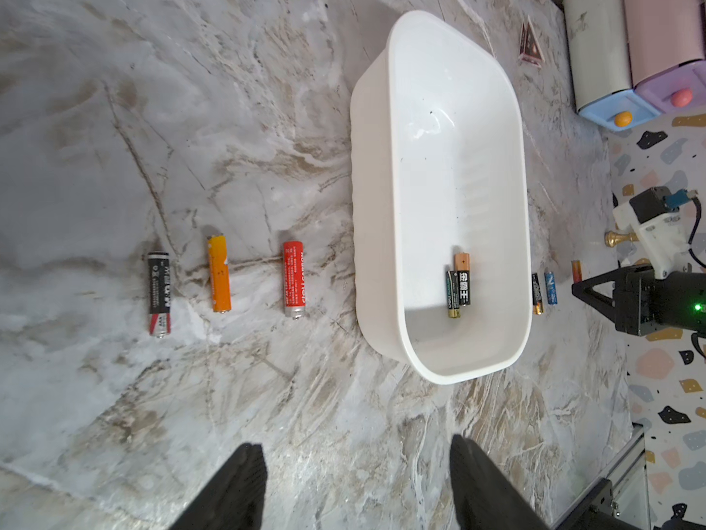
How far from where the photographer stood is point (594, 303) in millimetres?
419

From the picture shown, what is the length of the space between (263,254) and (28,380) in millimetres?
126

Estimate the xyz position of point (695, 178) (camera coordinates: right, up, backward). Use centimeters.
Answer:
(61.5, 14.6, -57.7)

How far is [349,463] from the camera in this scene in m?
0.25

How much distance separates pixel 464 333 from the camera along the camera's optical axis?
0.32 metres

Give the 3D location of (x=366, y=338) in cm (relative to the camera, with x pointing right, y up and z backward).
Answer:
(1.0, -5.3, -24.8)

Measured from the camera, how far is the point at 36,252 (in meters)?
0.16

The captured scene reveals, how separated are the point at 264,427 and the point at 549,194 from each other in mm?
476

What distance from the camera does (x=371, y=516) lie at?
0.25 meters

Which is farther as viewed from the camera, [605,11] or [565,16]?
[565,16]

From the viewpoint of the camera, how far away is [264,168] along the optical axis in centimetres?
22.7

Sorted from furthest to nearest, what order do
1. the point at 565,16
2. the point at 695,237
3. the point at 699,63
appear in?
the point at 695,237 > the point at 565,16 > the point at 699,63

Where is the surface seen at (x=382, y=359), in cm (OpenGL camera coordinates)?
(2.4, -7.4, -27.2)

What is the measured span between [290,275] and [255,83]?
0.13 metres

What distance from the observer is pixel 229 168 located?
21.3cm

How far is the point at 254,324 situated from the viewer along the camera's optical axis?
214mm

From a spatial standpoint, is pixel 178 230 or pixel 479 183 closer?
pixel 178 230

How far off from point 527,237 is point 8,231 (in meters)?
0.34

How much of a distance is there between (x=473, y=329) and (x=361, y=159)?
0.625 feet

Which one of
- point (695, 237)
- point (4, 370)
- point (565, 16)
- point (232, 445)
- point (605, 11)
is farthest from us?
point (695, 237)

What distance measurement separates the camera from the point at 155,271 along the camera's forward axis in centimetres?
17.8

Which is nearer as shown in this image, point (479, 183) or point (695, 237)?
point (479, 183)

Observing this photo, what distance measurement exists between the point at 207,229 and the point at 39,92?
9.5 centimetres
